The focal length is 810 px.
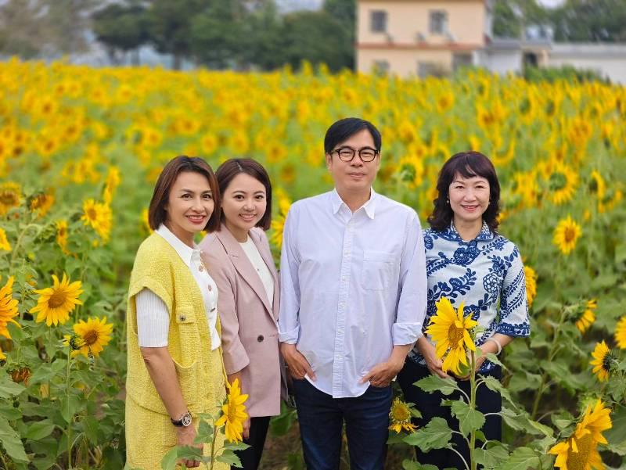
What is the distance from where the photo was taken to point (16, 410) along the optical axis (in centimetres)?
190

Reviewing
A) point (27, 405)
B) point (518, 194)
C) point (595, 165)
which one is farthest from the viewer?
point (595, 165)

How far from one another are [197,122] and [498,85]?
2.24 metres

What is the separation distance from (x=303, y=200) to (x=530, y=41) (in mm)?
31465

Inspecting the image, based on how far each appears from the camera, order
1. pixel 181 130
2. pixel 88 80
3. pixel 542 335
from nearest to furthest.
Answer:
pixel 542 335, pixel 181 130, pixel 88 80

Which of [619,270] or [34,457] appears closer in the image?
[34,457]

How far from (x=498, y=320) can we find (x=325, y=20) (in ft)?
129

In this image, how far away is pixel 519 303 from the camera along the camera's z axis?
202cm

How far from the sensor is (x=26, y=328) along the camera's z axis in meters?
2.18

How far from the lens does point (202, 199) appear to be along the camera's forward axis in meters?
1.81

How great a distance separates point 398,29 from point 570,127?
27639mm

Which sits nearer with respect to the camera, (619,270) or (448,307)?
(448,307)

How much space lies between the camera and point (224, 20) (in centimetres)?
4200

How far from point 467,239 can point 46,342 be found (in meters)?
1.20

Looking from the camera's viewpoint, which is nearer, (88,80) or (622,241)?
(622,241)

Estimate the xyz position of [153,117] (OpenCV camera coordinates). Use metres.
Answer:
(-1.21, -0.89, 6.18)

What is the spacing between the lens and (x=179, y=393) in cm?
173

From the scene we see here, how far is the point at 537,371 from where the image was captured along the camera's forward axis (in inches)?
111

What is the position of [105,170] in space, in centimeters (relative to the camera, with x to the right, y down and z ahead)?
(-119, -37, 468)

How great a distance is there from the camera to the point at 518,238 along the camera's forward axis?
11.0ft

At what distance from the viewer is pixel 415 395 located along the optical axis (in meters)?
2.06

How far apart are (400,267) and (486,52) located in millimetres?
29980

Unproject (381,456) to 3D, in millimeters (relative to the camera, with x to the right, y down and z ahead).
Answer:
(169, 548, 2016)
